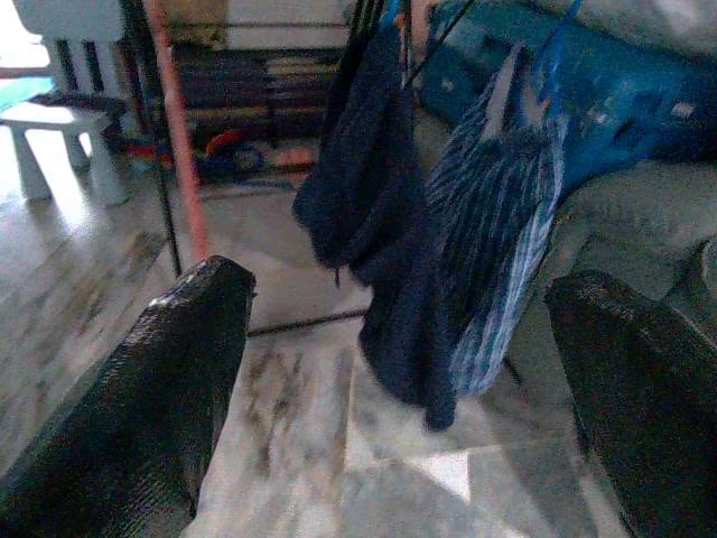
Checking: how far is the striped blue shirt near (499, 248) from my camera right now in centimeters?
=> Around 45.5 centimetres.
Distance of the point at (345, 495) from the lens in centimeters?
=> Around 78.4 centimetres.
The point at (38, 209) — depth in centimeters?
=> Around 133.9 centimetres.
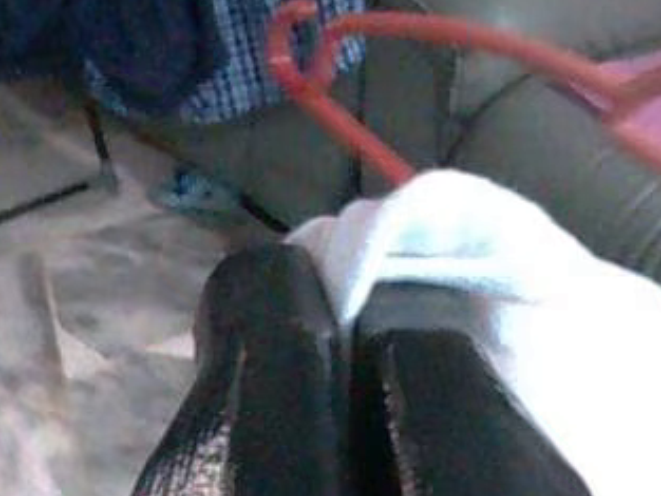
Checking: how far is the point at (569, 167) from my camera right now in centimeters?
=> Around 88.5 centimetres.
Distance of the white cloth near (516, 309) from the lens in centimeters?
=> Around 9.5 centimetres.
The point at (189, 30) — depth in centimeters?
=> Around 84.9 centimetres.
